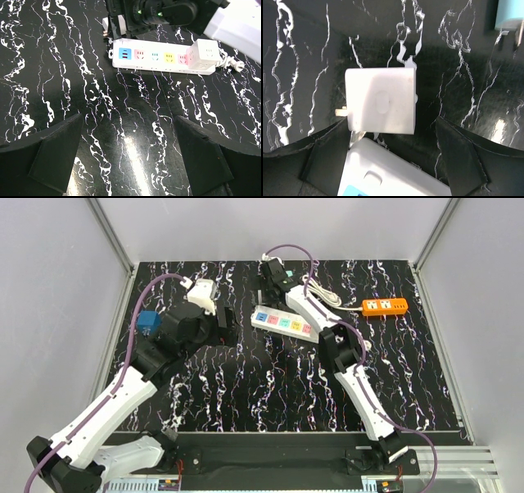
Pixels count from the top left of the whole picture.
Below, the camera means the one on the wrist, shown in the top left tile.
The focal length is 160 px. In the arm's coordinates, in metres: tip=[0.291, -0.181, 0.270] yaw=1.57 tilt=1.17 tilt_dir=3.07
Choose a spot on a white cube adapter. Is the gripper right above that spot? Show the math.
White cube adapter: at (206, 55)
Where the gripper would land: (110, 137)
Gap right in the image ≈ 0.222 m
Gap up in the image ≈ 0.200 m
Image right, in the arm's axes = (cos(yaw), sin(yaw)) = (cos(1.57), sin(1.57)) = (0.001, 1.000)
Image up, in the arm's axes = (-sin(yaw), cos(yaw)) = (-1.000, 0.001)
Move = gap right × image right + gap up × image up = 0.222 × (0.001, 1.000) + 0.200 × (-1.000, 0.001) = (-0.200, 0.222) m
Target = tip + move = (0.291, -0.181) + (-0.200, 0.222) = (0.091, 0.041) m
Distance to move = √((-0.200)² + 0.222²) = 0.299 m
Lined up (within 0.02 m)? 0.299 ≥ 0.02, so no
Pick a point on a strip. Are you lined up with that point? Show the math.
Strip: at (162, 61)
Where the gripper would land: (110, 137)
Gap right in the image ≈ 0.131 m
Gap up in the image ≈ 0.205 m
Image right, in the arm's axes = (cos(yaw), sin(yaw)) = (cos(1.57), sin(1.57)) = (0.001, 1.000)
Image up, in the arm's axes = (-sin(yaw), cos(yaw)) = (-1.000, 0.001)
Move = gap right × image right + gap up × image up = 0.131 × (0.001, 1.000) + 0.205 × (-1.000, 0.001) = (-0.205, 0.131) m
Target = tip + move = (0.291, -0.181) + (-0.205, 0.131) = (0.086, -0.050) m
Distance to move = √((-0.205)² + 0.131²) = 0.243 m
Lined up (within 0.02 m)? 0.243 ≥ 0.02, so no
